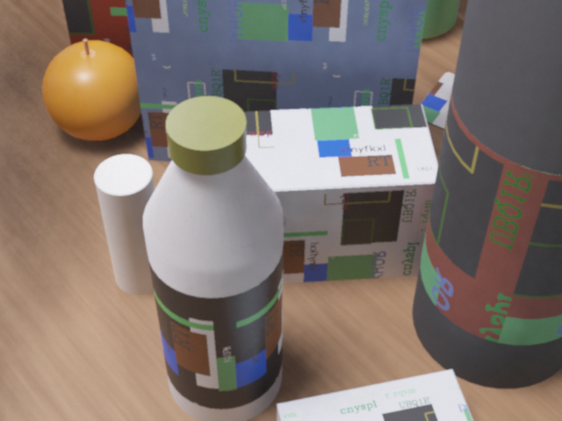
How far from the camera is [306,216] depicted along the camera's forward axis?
0.472 metres

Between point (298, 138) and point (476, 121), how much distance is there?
0.449 feet

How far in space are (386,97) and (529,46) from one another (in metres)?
0.207

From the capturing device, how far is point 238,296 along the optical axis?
0.381 m

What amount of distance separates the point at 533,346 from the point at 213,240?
0.577 ft

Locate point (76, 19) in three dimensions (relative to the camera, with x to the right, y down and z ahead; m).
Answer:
(-0.131, -0.123, 0.597)

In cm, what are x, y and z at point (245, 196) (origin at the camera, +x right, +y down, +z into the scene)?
(-1.4, -0.5, 36.0)

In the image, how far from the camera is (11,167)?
1.885 ft

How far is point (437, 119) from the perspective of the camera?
60.4cm

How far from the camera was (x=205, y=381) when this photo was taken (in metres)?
0.426

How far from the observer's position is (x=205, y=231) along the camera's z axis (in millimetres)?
358

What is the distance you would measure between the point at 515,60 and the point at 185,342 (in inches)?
7.33

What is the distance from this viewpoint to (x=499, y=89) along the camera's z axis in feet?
1.125

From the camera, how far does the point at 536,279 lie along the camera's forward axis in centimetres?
40.1

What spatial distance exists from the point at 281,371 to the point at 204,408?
1.75 inches

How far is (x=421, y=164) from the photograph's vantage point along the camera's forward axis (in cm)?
46.9

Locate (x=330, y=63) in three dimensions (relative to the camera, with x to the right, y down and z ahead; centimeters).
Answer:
(2.7, -8.1, 51.1)

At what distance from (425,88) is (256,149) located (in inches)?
7.66

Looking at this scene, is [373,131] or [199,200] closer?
[199,200]
